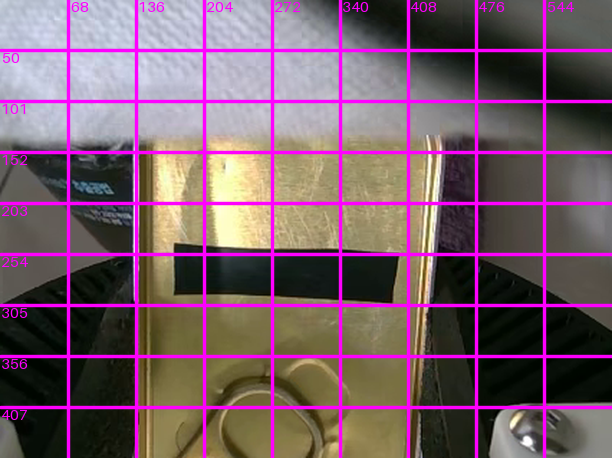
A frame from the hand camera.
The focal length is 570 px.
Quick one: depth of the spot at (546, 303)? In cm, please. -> Roughly 9.4 centimetres
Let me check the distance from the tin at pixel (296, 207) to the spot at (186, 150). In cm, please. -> Roughly 2.2 centimetres
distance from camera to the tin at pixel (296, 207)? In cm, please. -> Roughly 10.3 centimetres
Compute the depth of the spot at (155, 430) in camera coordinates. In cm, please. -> Roughly 10.7 centimetres
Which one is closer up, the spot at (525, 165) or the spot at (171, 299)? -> The spot at (171, 299)
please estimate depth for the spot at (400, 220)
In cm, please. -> Roughly 10.3 centimetres
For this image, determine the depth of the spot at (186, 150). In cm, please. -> Roughly 10.1 centimetres
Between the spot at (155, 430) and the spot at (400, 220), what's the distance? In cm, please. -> Roughly 6.0 centimetres
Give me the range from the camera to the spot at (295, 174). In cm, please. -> Roughly 10.2 centimetres
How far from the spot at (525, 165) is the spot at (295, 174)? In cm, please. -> Roughly 18.0 centimetres
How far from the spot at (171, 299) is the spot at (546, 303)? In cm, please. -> Roughly 6.6 centimetres
